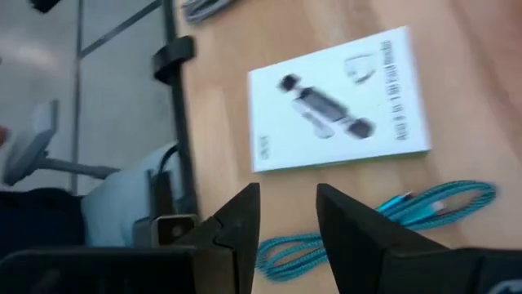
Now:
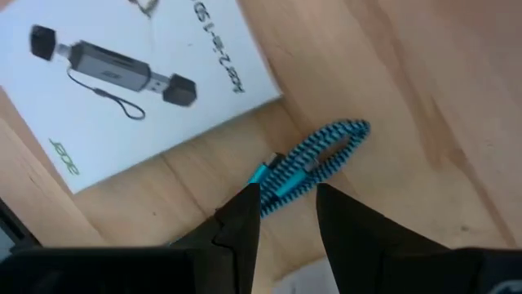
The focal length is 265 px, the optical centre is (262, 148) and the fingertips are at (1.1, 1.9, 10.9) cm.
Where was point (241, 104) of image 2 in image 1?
[397, 148]
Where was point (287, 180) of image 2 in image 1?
[409, 214]
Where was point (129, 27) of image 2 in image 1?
[345, 87]
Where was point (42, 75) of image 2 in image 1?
[276, 99]
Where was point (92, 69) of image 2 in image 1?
[309, 103]
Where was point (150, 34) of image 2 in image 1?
[355, 93]
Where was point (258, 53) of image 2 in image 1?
[422, 120]
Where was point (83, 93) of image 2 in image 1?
[294, 115]
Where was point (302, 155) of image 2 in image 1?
[429, 198]
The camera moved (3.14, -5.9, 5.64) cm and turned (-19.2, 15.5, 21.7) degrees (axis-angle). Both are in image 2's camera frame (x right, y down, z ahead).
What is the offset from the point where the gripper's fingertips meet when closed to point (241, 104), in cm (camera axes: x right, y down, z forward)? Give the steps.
Same point in image 1: (397, 148)
Lens distortion: small
Corrected for the turn = (397, 148) rotated by (19.2, -15.5, -21.7) degrees = (298, 24)
Parallax in y = 24 - 104 = -80 px
Pixels from centre = 24 - 148 = -124 px
Depth = (focal length · move down - pixels from centre · move ahead) / parallax = (265 · (-5.9) - (-124) · 5.64) / (-80) = (-1563.5 - (-699.36)) / (-80) = -864.14 / (-80) = 10.8 cm
Right of the camera = (x - centre x) · depth / focal length = (241 - 262) · 10.8 / 265 = -0.9 cm
Down from the camera = (y - centre y) · depth / focal length = (104 - 148) · 10.8 / 265 = -1.8 cm
From the fingertips = (right, down, depth) - fingertips = (-0.9, -1.8, 10.8) - (1.1, 1.9, 10.9) = (-2.0, -3.7, -0.1) cm
Between the fingers? no
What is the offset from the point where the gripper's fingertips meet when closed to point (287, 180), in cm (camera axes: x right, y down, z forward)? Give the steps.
Same point in image 1: (409, 214)
Lens distortion: small
Corrected for the turn = (409, 214) rotated by (19.2, -15.5, -21.7) degrees = (323, 83)
Parallax in y = 83 - 180 = -97 px
Pixels from centre = 83 - 148 = -65 px
Depth = (focal length · move down - pixels from centre · move ahead) / parallax = (265 · (-5.9) - (-65) · 5.64) / (-97) = (-1563.5 - (-366.6)) / (-97) = -1196.9 / (-97) = 12.3 cm
Right of the camera = (x - centre x) · depth / focal length = (287 - 262) · 12.3 / 265 = 1.2 cm
Down from the camera = (y - centre y) · depth / focal length = (180 - 148) · 12.3 / 265 = 1.5 cm
From the fingertips = (right, down, depth) - fingertips = (1.2, 1.5, 12.3) - (1.1, 1.9, 10.9) = (0.1, -0.4, 1.4) cm
Between the fingers? maybe
